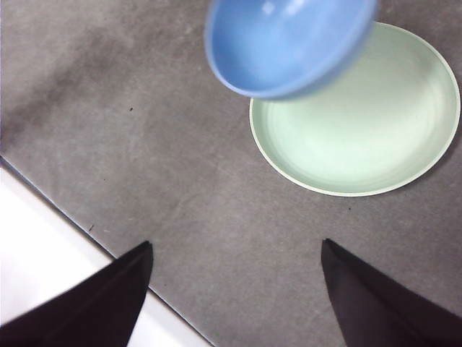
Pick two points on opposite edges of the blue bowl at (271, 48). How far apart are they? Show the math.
True span ≈ 12.7 cm
Opposite edges: (206, 49), (357, 49)
Span in the image = 357 − 206 = 151 px
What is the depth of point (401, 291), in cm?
8.4
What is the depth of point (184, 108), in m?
0.406
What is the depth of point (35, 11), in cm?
55.1
